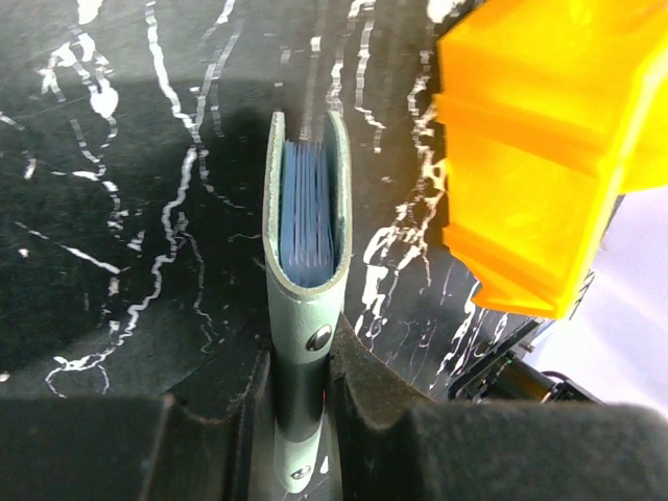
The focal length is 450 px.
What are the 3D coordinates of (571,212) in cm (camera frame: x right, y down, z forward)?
(9.5, -1.5, 18.6)

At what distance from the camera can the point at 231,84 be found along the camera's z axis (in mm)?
129

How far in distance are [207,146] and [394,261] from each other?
14.1 centimetres

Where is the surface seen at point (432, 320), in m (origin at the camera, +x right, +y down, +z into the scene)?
(0.072, 0.052, 0.335)

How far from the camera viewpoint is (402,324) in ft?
0.977

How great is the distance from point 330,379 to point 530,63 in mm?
138

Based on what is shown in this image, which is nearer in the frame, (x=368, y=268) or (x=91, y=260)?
(x=91, y=260)

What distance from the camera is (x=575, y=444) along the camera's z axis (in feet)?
0.105

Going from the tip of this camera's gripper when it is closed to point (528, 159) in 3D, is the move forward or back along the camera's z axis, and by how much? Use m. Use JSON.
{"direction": "forward", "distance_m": 0.040}

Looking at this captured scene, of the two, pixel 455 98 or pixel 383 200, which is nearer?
pixel 455 98

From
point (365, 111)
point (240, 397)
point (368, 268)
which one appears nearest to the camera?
point (240, 397)

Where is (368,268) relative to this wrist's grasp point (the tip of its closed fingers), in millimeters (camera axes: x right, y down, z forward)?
(29, -10, 84)

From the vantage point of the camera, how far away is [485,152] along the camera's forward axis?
207 millimetres

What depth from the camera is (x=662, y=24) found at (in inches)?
5.67

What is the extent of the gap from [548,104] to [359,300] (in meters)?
0.127

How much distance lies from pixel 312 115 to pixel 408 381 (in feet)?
0.858

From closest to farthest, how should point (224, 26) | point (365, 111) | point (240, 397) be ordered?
point (240, 397), point (224, 26), point (365, 111)

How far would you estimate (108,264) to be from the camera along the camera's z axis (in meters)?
0.127

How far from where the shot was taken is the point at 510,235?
22.9 cm

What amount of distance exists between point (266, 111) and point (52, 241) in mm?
73

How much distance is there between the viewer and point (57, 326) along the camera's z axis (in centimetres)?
12.4

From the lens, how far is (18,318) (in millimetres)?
115

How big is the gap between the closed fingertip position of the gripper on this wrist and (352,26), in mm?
95

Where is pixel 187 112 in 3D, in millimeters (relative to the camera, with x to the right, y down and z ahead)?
(-41, -38, 123)

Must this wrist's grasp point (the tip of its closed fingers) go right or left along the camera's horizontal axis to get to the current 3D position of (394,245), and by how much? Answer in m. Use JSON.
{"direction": "right", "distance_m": 0.043}

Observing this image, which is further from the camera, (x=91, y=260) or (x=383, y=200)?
(x=383, y=200)

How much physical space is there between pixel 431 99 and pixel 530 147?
0.049m
